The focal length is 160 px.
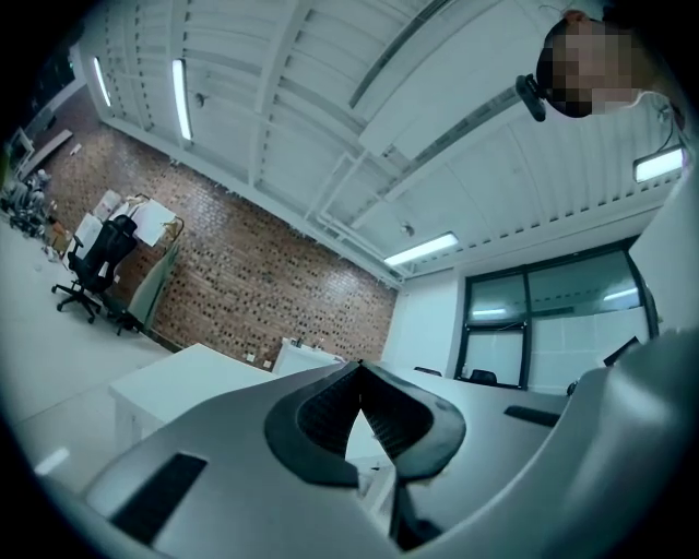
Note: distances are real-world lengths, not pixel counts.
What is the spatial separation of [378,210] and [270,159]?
176.5 centimetres

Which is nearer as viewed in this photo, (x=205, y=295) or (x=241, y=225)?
(x=205, y=295)

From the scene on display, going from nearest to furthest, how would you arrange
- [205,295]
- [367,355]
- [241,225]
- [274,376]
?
[274,376]
[205,295]
[241,225]
[367,355]

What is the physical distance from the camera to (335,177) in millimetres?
2000

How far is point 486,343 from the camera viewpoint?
1.890 meters

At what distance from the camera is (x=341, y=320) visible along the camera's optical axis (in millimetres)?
2695

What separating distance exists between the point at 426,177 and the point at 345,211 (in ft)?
4.367

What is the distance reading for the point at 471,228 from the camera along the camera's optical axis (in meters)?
2.001

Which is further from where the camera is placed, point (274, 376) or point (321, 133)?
point (321, 133)

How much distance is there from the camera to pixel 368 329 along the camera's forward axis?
2932 millimetres

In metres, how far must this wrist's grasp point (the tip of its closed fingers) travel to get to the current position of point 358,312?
2.837

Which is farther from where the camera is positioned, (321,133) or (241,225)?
(241,225)

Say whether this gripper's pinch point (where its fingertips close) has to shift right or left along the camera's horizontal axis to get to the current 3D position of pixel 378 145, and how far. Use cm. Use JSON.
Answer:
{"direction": "right", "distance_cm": 17.8}

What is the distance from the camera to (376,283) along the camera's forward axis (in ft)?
10.609

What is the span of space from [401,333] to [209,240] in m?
3.398

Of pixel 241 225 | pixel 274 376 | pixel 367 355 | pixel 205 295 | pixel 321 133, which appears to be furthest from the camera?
pixel 367 355

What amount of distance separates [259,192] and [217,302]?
5.999ft

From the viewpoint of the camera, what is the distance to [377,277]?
128.51 inches

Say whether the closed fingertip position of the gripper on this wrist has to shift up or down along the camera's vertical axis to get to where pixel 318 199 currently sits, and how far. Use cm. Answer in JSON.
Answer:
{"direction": "up", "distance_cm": 111.9}

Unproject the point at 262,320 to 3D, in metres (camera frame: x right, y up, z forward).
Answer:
(-1.302, -0.567, 2.070)

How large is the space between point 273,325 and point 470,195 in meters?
3.032

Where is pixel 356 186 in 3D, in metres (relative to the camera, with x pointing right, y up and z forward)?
(-0.008, 1.256, 2.053)

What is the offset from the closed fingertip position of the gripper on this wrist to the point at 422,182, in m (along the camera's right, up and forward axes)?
(0.753, 1.189, 1.602)

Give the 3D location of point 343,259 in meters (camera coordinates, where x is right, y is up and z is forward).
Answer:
(-0.244, 0.362, 2.944)

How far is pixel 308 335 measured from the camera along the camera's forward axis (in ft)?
7.748

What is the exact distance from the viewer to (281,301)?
88.72 inches

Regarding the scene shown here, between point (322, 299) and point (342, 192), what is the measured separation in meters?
1.656
